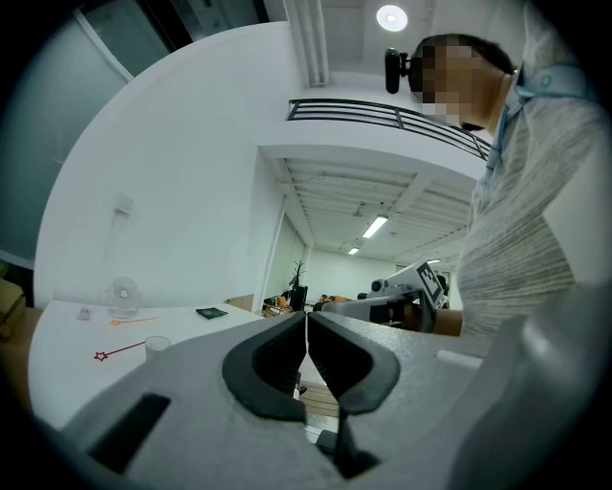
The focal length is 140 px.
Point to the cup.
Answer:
[156, 344]

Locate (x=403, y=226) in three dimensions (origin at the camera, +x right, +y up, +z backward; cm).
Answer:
(238.5, 35.9, -315.0)

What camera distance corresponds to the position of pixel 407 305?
0.147 metres

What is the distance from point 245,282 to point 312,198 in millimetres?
2057

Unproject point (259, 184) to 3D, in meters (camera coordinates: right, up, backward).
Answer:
(-0.579, 0.706, -1.678)

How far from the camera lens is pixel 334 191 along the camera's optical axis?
251.2cm

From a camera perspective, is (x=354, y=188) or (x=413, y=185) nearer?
(x=413, y=185)

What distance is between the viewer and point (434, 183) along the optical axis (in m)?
1.634

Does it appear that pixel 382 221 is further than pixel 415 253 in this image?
No

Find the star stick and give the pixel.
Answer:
[113, 352]

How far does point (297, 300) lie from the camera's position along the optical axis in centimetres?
369.7

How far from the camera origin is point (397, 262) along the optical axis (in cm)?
500.0

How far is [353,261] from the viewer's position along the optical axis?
4.911 metres

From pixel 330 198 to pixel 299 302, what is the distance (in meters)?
2.768

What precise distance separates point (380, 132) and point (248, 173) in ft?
5.120

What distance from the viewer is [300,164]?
2043mm

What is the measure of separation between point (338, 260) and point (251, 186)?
408.9cm

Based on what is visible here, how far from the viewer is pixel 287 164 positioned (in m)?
2.077

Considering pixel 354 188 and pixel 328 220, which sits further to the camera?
pixel 328 220
